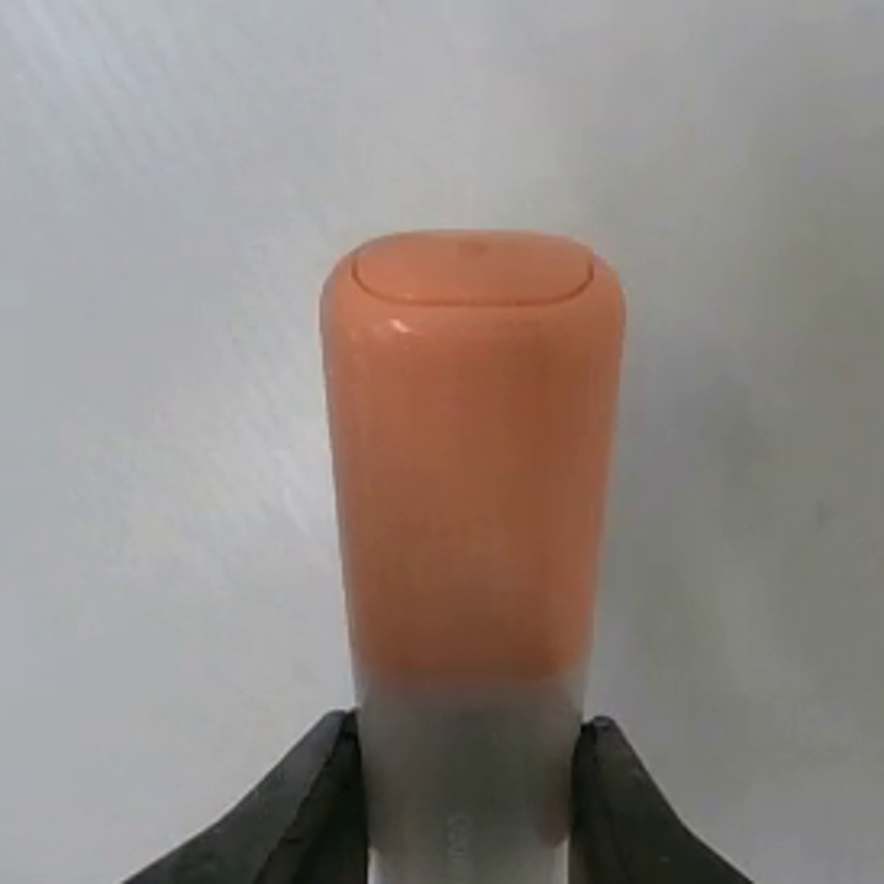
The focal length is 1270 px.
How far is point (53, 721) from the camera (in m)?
0.216
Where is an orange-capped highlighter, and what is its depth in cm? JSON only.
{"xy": [472, 340], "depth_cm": 9.9}
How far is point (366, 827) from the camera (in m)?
0.135
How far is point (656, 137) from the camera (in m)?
0.157
